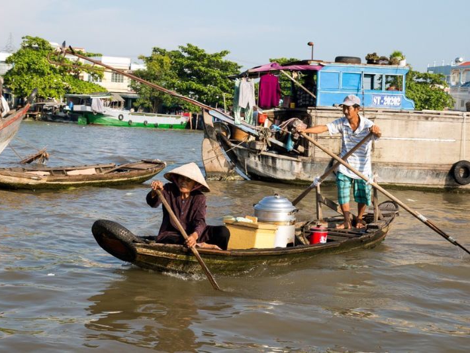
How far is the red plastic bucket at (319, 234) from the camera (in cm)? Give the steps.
Opposite edges: (309, 235), (327, 235)
Physical size ≈ 22.9 cm
Size in pixels = 327 - 309 = 18 px
Focal length ≈ 610 px
Distance from the camera = focal length * physical size / size in pixels = 610 * 22.9 / 18 = 776.1 cm
